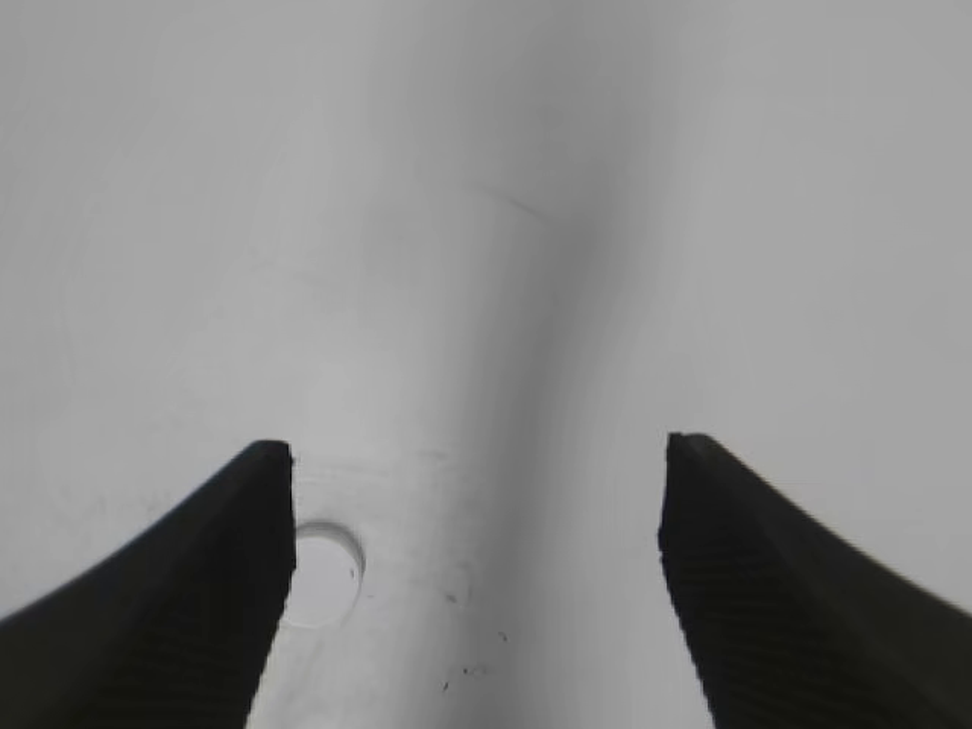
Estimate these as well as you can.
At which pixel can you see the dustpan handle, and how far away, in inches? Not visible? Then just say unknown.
unknown
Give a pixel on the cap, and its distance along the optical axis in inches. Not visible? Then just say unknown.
x=324, y=574, 12.4 inches
